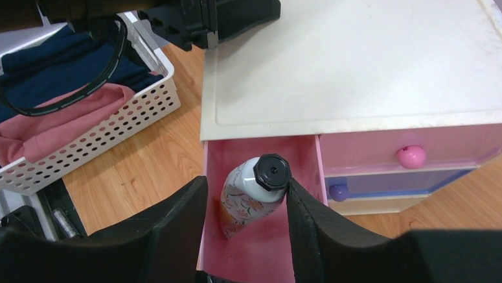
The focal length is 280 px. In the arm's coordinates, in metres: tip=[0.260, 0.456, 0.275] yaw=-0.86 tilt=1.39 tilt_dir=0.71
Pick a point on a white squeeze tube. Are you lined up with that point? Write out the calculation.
White squeeze tube: at (256, 182)
Going straight down, the gripper lands at: (244, 184)
Offset right in the picture ≈ 0.007 m
Offset up in the picture ≈ -0.005 m
Picture right, in the arm's axes = (cos(yaw), sin(yaw)) = (cos(-0.86), sin(-0.86)) = (0.652, -0.758)
Picture up, in the arm's axes = (-sin(yaw), cos(yaw)) = (0.758, 0.652)
Move = offset right * picture right + offset up * picture up = 0.007 * (0.652, -0.758) + (-0.005) * (0.758, 0.652) = (0.001, -0.009) m
Target = tip + move = (0.260, 0.456) + (0.001, -0.009) = (0.261, 0.447) m
Distance to move = sqrt(0.001^2 + (-0.009)^2) = 0.009 m
Lined up (within 0.02 m)? 0.009 < 0.02, so yes
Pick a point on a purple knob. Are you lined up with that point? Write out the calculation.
Purple knob: at (339, 191)
Going straight down, the gripper lands at: (244, 184)
Offset right in the picture ≈ 0.085 m
Offset up in the picture ≈ 0.042 m (measured in the arm's xy plane; from this camera angle, the point appears below the landing spot)
Picture right, in the arm's axes = (cos(yaw), sin(yaw)) = (cos(-0.86), sin(-0.86)) = (0.652, -0.758)
Picture up, in the arm's axes = (-sin(yaw), cos(yaw)) = (0.758, 0.652)
Move = offset right * picture right + offset up * picture up = 0.085 * (0.652, -0.758) + 0.042 * (0.758, 0.652) = (0.087, -0.037) m
Target = tip + move = (0.260, 0.456) + (0.087, -0.037) = (0.347, 0.419) m
Distance to move = sqrt(0.087^2 + (-0.037)^2) = 0.095 m
Lined up (within 0.02 m)? 0.095 >= 0.02, so no
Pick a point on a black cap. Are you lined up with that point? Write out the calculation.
Black cap: at (272, 169)
Going straight down, the gripper lands at: (244, 184)
Offset right in the picture ≈ 0.015 m
Offset up in the picture ≈ 0.000 m
Picture right, in the arm's axes = (cos(yaw), sin(yaw)) = (cos(-0.86), sin(-0.86)) = (0.652, -0.758)
Picture up, in the arm's axes = (-sin(yaw), cos(yaw)) = (0.758, 0.652)
Move = offset right * picture right + offset up * picture up = 0.015 * (0.652, -0.758) + 0.000 * (0.758, 0.652) = (0.010, -0.011) m
Target = tip + move = (0.260, 0.456) + (0.010, -0.011) = (0.270, 0.445) m
Distance to move = sqrt(0.010^2 + (-0.011)^2) = 0.015 m
Lined up (within 0.02 m)? 0.015 < 0.02, so yes
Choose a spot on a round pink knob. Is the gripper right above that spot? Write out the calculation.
Round pink knob: at (411, 155)
Going straight down, the gripper lands at: (244, 184)
Offset right in the picture ≈ 0.118 m
Offset up in the picture ≈ 0.038 m
Picture right, in the arm's axes = (cos(yaw), sin(yaw)) = (cos(-0.86), sin(-0.86)) = (0.652, -0.758)
Picture up, in the arm's axes = (-sin(yaw), cos(yaw)) = (0.758, 0.652)
Move = offset right * picture right + offset up * picture up = 0.118 * (0.652, -0.758) + 0.038 * (0.758, 0.652) = (0.106, -0.065) m
Target = tip + move = (0.260, 0.456) + (0.106, -0.065) = (0.366, 0.391) m
Distance to move = sqrt(0.106^2 + (-0.065)^2) = 0.124 m
Lined up (within 0.02 m)? 0.124 >= 0.02, so no
